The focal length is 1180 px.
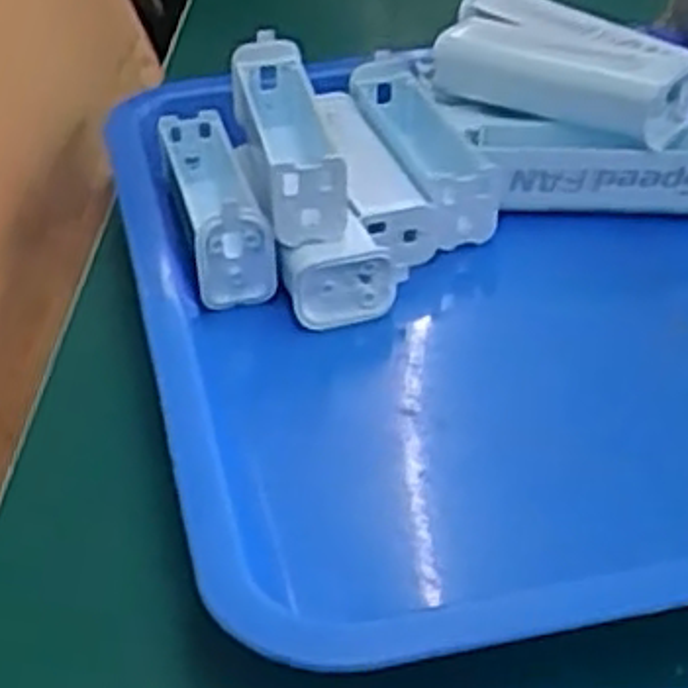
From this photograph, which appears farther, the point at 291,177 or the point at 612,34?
the point at 612,34

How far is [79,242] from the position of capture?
49.4 centimetres

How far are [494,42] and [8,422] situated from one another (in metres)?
0.257

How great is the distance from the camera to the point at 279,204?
410 mm

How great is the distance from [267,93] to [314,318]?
11.3 centimetres

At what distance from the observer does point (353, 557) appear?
0.341 m

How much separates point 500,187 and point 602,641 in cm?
21.3

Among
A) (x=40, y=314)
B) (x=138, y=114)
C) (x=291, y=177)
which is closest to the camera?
(x=291, y=177)

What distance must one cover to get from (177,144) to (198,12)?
69.2 centimetres

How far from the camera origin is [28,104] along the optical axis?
0.478 metres

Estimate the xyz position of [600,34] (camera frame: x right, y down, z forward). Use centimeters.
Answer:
(10.4, -12.5, 49.4)

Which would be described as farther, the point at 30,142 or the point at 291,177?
the point at 30,142

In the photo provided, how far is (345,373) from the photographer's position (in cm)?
41.5

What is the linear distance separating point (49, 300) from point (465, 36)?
0.678 feet

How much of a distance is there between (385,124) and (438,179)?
7.7cm

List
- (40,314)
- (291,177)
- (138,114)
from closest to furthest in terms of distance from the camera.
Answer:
(291,177) < (40,314) < (138,114)

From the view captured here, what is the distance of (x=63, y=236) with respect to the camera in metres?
0.487

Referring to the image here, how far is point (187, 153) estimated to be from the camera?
1.659ft

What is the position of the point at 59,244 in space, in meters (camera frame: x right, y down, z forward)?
(-0.117, -0.041, 0.483)

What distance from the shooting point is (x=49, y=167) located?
487mm

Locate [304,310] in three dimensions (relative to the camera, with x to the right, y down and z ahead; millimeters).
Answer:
(-14, -12, 425)

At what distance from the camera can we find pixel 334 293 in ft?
1.387
